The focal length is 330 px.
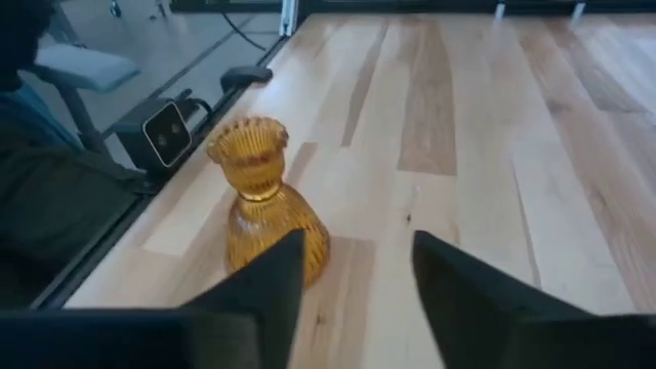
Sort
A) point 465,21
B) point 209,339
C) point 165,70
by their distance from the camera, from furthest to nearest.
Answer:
point 165,70 > point 465,21 > point 209,339

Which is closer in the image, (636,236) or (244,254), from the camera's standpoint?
(244,254)

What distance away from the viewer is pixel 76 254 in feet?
0.74

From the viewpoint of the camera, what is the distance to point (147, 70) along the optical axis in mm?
2401

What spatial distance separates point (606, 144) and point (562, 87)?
0.10 meters

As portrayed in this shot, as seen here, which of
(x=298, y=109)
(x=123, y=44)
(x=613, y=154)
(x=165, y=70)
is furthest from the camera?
(x=123, y=44)

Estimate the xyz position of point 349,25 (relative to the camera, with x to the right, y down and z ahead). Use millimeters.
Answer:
(31, -257, 530)

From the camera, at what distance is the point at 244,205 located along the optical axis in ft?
0.59

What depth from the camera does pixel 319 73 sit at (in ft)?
1.34

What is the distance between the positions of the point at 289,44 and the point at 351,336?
425mm

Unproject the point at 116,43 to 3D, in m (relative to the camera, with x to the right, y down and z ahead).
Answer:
(-1.843, -1.245, 2.879)

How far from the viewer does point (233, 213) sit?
0.19 meters

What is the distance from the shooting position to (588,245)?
205 millimetres

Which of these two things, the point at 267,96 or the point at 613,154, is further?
the point at 267,96

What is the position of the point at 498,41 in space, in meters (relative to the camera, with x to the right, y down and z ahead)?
(0.226, -0.194, 0.444)

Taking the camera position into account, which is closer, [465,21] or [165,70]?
[465,21]

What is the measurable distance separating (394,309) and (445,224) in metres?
0.07

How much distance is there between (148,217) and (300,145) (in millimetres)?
136

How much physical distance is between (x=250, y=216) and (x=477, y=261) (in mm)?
126

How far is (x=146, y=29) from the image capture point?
3130 mm

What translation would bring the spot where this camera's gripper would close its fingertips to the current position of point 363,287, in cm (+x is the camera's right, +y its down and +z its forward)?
(0.9, 4.0, 8.6)

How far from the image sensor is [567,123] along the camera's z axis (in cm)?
29.8

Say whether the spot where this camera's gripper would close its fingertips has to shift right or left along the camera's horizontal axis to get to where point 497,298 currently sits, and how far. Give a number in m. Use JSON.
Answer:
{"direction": "right", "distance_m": 0.021}

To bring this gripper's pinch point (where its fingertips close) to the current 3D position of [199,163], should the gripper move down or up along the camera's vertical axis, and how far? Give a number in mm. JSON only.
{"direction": "up", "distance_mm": 39}

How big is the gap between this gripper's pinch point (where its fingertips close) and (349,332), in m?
0.09

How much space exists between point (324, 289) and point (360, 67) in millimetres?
302

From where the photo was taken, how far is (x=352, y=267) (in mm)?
206
